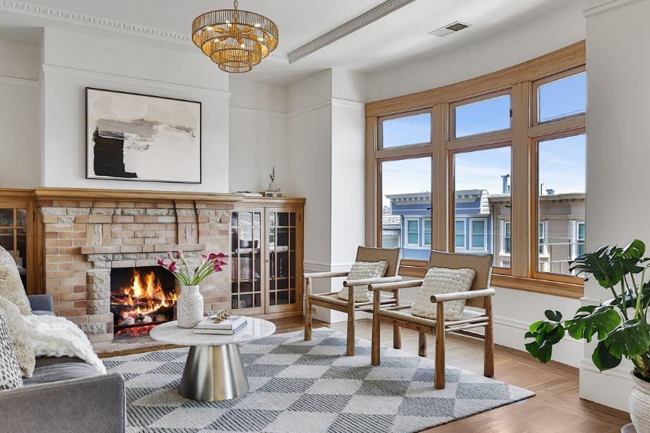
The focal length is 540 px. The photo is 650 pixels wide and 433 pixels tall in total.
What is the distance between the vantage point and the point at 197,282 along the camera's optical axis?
11.3ft

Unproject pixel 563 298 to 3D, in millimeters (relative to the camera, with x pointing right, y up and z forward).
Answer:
(1868, -640, 4307)

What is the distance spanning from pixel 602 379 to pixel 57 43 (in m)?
4.85

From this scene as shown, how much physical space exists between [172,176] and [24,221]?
1.36 meters

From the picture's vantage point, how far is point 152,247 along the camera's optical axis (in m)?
5.02

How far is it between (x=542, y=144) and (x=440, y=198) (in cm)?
115

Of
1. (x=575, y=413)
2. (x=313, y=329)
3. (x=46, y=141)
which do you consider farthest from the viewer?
(x=313, y=329)

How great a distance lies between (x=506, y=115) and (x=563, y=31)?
0.85 metres

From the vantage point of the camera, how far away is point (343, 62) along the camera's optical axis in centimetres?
564

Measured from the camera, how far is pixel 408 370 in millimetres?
3916

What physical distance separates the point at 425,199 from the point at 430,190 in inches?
4.5

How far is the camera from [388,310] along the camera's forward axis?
163 inches

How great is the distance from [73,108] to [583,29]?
425 cm

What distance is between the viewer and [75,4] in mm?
4172

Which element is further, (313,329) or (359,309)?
(313,329)

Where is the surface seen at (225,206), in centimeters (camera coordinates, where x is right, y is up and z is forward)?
(-102, 10, 545)

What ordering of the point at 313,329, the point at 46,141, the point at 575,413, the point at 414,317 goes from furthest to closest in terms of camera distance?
the point at 313,329, the point at 46,141, the point at 414,317, the point at 575,413

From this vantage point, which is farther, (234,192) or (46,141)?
(234,192)

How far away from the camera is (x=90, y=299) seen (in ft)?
15.3

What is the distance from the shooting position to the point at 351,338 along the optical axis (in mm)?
4329

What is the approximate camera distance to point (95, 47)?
187 inches

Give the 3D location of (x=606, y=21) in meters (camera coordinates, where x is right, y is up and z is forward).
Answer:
(1.69, 1.18, 3.31)

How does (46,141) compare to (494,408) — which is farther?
(46,141)
